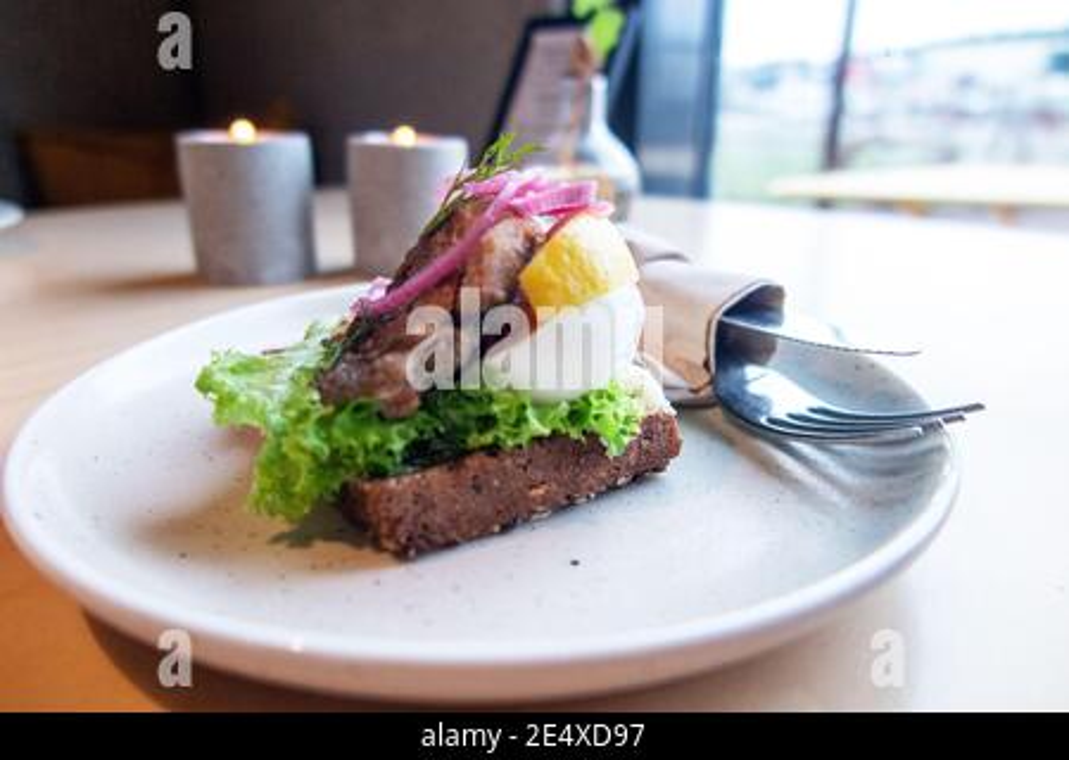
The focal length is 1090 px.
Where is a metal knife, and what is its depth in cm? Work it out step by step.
Position in the image: (808, 331)
Endpoints: (725, 314), (915, 355)
Apparent size = √((915 − 725)² + (355 − 314)²) = 194 px
Physical size ≈ 5.8 cm
Depth = focal length × physical size / apparent size = 1090 × 5.8 / 194 = 32.6 cm
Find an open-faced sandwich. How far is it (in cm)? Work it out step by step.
Position in the image: (464, 374)
Endpoints: (250, 497), (635, 279)
Apparent size = √((635 − 250)² + (497 − 279)²) = 442 px
Physical size ≈ 11.1 cm
Depth = focal length × physical size / apparent size = 1090 × 11.1 / 442 = 27.4 cm
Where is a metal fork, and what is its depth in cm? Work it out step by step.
Position in the image: (804, 407)
Endpoints: (666, 383), (979, 409)
Apparent size = √((979 − 666)² + (409 − 383)²) = 314 px
Physical size ≈ 9.0 cm
Depth = focal length × physical size / apparent size = 1090 × 9.0 / 314 = 31.2 cm
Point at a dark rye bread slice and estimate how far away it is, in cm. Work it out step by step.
Position in the image: (502, 488)
Endpoints: (357, 521), (680, 442)
Apparent size = √((680 − 357)² + (521 − 442)²) = 333 px
Physical size ≈ 8.1 cm
Depth = focal length × physical size / apparent size = 1090 × 8.1 / 333 = 26.5 cm
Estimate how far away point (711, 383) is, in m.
0.329
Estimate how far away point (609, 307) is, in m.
0.282
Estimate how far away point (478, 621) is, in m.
0.226
